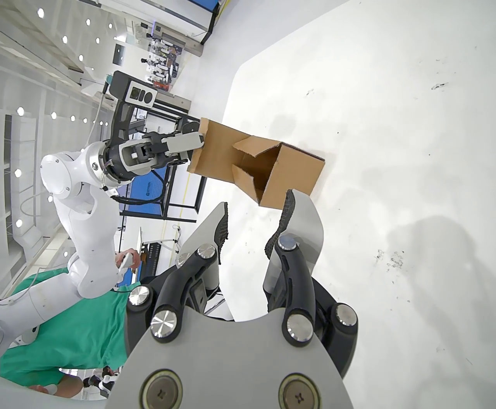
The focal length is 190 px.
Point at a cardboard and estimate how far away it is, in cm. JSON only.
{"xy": [264, 168], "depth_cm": 30.1}
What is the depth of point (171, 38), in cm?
339.3
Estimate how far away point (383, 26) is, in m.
0.199
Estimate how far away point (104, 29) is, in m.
3.887
